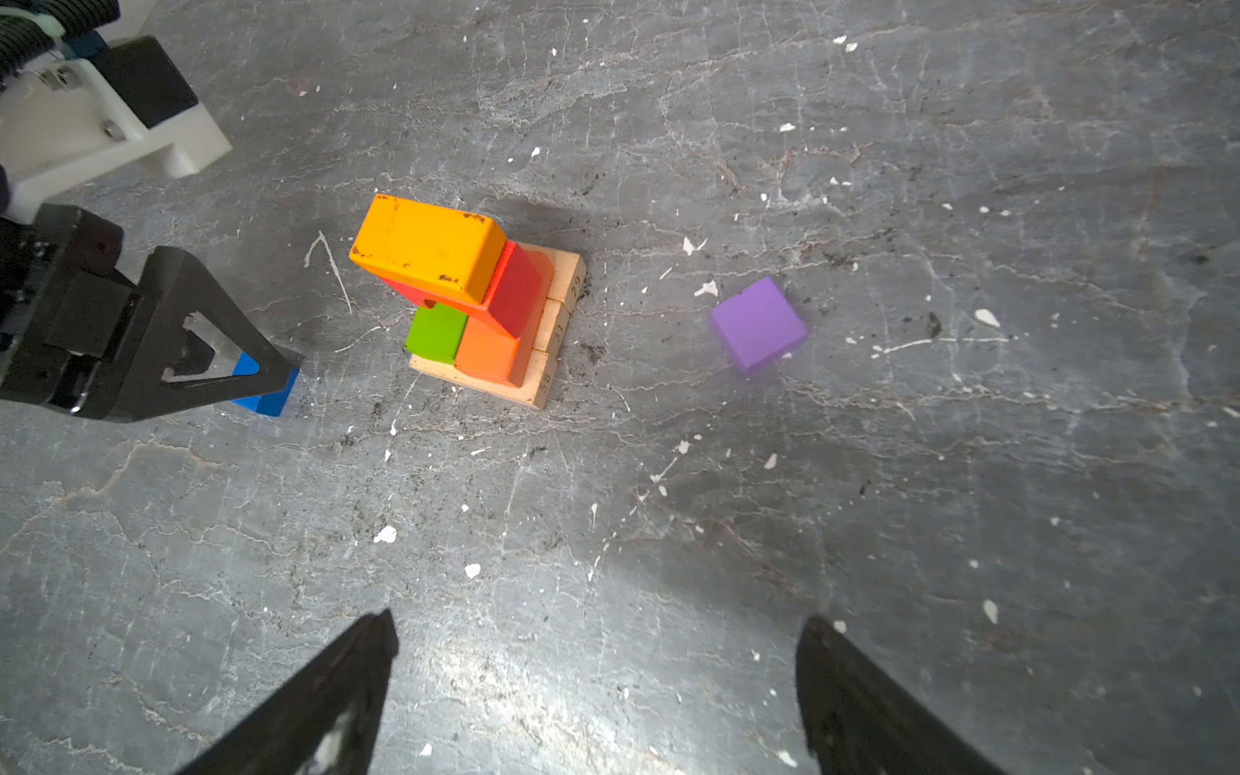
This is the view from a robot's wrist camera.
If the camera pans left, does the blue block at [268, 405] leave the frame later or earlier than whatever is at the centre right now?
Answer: Later
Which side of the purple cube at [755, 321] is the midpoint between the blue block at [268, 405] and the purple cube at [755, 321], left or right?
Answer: Left
